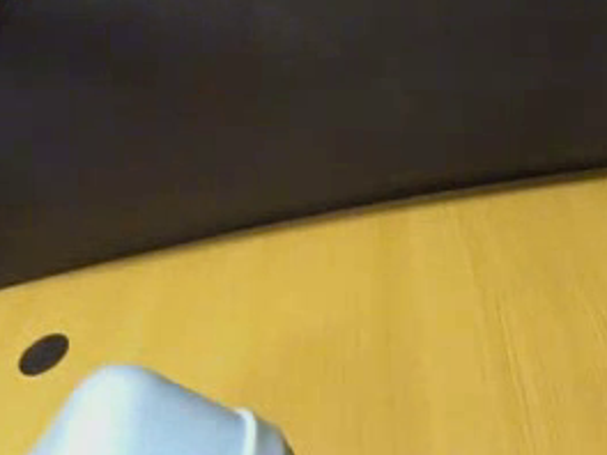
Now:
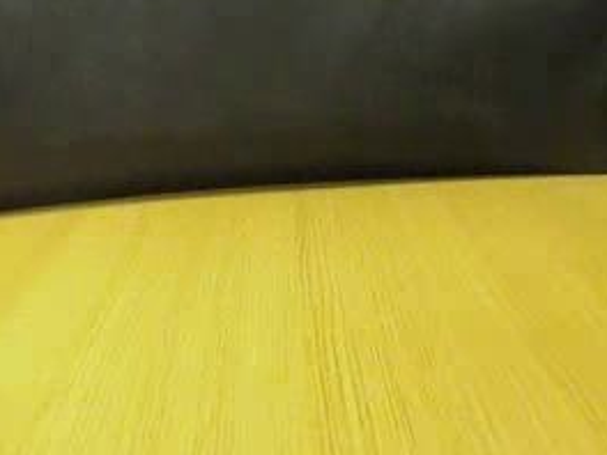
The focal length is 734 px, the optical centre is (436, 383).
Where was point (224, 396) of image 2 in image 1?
out of view
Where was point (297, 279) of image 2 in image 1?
out of view
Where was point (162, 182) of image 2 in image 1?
[469, 182]
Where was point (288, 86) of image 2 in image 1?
[589, 87]
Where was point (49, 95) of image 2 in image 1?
[346, 112]
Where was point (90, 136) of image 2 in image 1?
[395, 147]
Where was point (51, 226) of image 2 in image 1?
[381, 243]
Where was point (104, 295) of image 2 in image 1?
[506, 341]
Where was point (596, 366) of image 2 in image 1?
out of view
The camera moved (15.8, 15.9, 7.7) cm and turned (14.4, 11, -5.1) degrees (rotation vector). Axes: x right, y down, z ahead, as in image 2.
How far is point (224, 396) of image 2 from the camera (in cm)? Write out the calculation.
In image 1: out of view, so can't triangulate
Estimated depth ~ 33.8 cm
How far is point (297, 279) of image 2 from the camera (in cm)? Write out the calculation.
In image 1: out of view, so can't triangulate
Estimated depth ~ 45.6 cm
